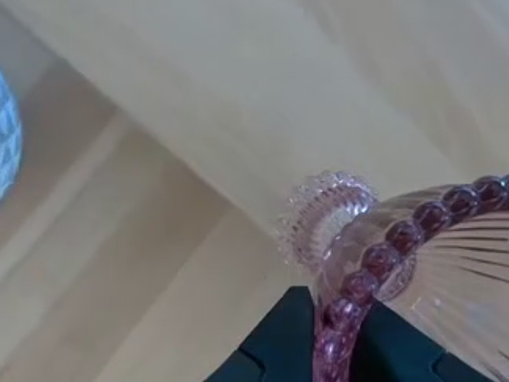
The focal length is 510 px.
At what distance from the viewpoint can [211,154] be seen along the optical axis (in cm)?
19.5

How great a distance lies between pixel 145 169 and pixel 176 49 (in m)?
0.150

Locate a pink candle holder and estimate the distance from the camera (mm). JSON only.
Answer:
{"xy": [483, 302], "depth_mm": 124}

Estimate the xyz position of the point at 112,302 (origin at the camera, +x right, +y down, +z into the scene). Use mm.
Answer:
(-91, 71, 325)

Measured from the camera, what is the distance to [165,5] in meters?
0.192

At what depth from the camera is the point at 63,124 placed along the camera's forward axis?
1.051 feet

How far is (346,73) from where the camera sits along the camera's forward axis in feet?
0.683

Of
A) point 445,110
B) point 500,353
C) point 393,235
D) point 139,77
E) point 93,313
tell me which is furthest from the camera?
point 93,313

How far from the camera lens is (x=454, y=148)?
0.719 feet

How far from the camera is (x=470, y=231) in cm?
12.3

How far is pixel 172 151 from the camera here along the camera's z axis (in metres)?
0.192

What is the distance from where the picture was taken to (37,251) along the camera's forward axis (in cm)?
31.5

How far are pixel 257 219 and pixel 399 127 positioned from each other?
0.072 metres

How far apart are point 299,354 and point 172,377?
28.6cm

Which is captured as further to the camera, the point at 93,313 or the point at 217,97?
the point at 93,313

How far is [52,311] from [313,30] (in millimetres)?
232

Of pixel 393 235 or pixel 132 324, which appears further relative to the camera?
pixel 132 324

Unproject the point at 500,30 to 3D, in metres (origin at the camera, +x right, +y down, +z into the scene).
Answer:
(0.110, -0.071, 0.226)
